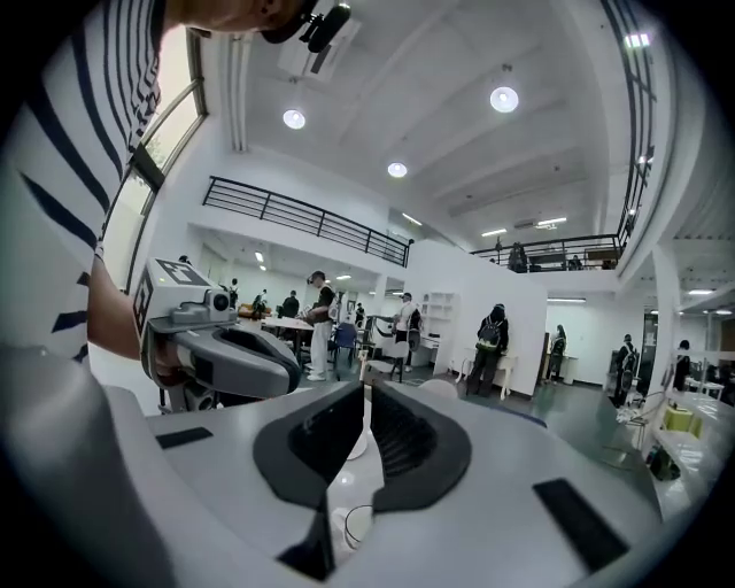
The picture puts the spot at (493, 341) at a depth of 2.54 metres.
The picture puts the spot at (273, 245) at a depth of 3.90 metres.
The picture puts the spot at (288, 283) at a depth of 6.80 metres.
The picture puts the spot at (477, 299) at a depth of 3.38 metres.
